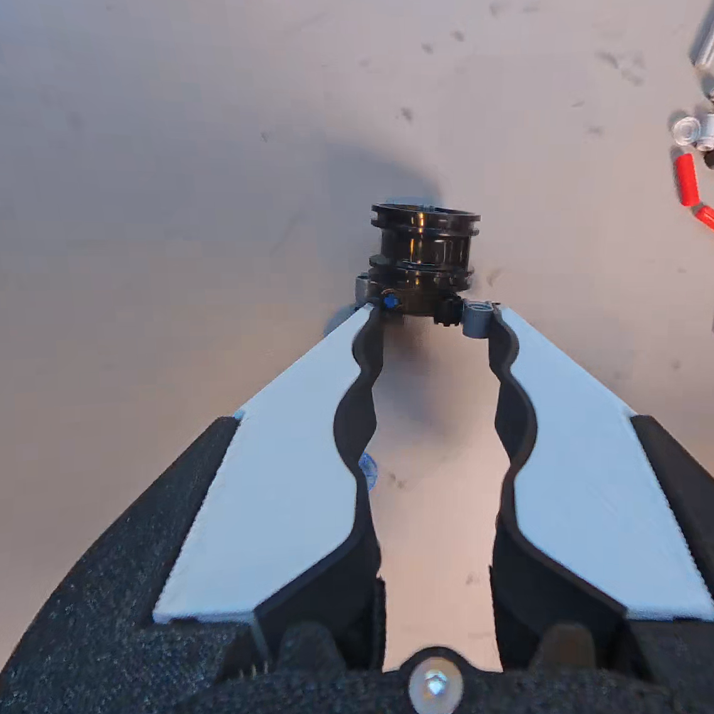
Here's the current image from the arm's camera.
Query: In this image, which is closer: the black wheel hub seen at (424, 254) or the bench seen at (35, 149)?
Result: The black wheel hub is the nearer one.
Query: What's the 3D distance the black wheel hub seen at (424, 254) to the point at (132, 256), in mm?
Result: Somewhere around 92 millimetres.
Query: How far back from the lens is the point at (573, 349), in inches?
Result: 6.3 inches or so.
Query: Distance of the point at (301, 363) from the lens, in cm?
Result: Close to 11.1 centimetres.
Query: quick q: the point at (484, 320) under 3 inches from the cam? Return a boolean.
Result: False
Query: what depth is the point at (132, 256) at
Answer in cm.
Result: The camera is 16.8 centimetres from the point at (132, 256).
